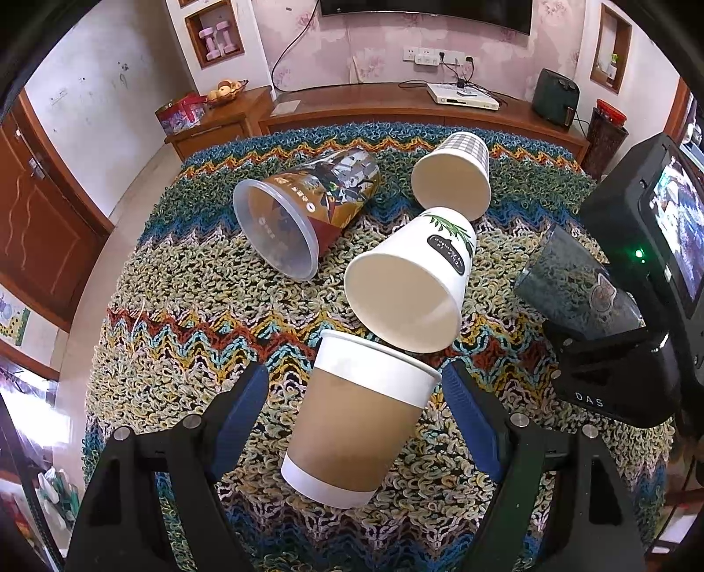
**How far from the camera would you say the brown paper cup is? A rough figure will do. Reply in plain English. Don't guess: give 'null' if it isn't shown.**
Around 11 centimetres.

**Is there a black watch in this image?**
no

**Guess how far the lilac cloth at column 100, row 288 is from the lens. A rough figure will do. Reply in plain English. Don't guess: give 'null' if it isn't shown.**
null

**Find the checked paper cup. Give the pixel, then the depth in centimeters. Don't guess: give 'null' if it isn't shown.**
column 452, row 176, 19 centimetres

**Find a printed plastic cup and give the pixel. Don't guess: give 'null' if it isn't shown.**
column 308, row 216

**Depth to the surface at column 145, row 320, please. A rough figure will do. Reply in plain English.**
That's 21 centimetres.

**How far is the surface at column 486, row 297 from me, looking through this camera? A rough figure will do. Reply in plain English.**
About 19 centimetres from the camera.

